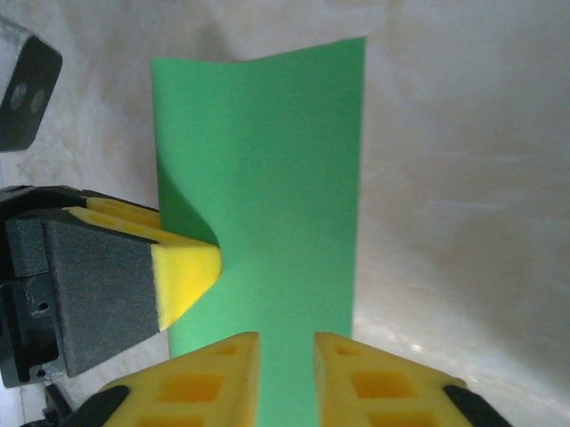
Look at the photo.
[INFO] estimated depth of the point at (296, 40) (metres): 0.128
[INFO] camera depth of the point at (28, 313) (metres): 0.123
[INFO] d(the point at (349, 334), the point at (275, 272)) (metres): 0.040
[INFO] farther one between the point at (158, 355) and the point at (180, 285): point at (158, 355)
